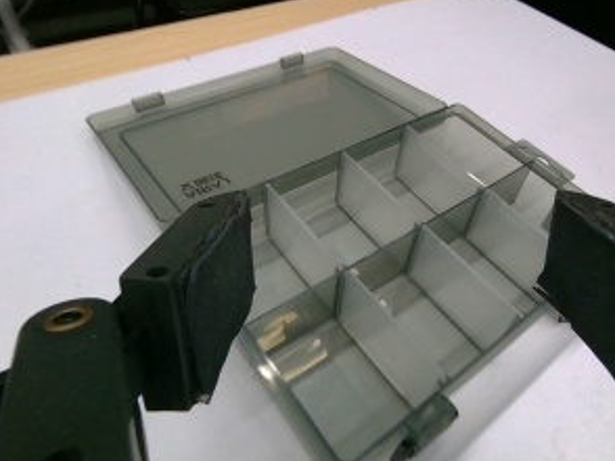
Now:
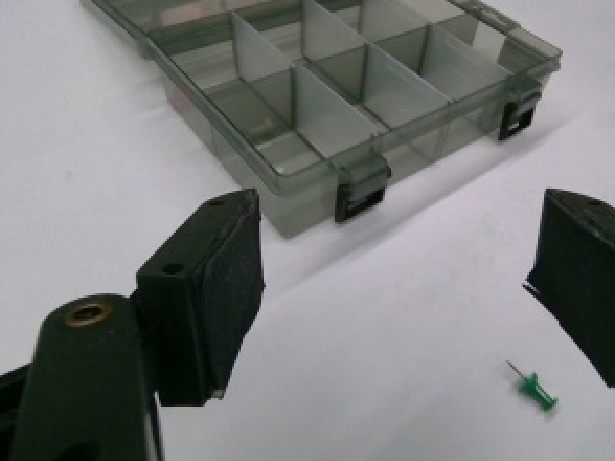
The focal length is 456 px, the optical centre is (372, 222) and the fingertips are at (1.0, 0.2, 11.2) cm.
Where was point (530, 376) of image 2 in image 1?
out of view
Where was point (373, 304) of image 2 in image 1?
out of view
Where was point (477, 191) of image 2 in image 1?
[543, 397]
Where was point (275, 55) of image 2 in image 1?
[316, 245]
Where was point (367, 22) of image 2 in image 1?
[409, 180]
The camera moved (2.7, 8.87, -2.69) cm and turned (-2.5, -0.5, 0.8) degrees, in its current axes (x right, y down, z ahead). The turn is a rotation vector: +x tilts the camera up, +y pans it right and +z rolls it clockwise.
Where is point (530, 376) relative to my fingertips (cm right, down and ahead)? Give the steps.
Same point in image 1: out of view, so can't triangulate
Depth ≈ 18.0 cm
Right of the camera = (x − centre x) × depth ÷ focal length = (530 − 372) × 18.0 ÷ 456 = 6.2 cm
Down from the camera = (y − centre y) × depth ÷ focal length = (376 − 222) × 18.0 ÷ 456 = 6.1 cm
From the fingertips = (right, down, depth) − fingertips = (6.2, 6.1, 18.0) − (1.0, 0.2, 11.2) = (5.2, 5.9, 6.8) cm
Between the fingers? no
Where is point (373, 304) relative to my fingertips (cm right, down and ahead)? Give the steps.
Same point in image 1: out of view, so can't triangulate
Depth ≈ 19.2 cm
Right of the camera = (x − centre x) × depth ÷ focal length = (373 − 372) × 19.2 ÷ 456 = 0.0 cm
Down from the camera = (y − centre y) × depth ÷ focal length = (304 − 222) × 19.2 ÷ 456 = 3.5 cm
From the fingertips = (right, down, depth) − fingertips = (0.0, 3.5, 19.2) − (1.0, 0.2, 11.2) = (-1.0, 3.3, 8.0) cm
Between the fingers? no
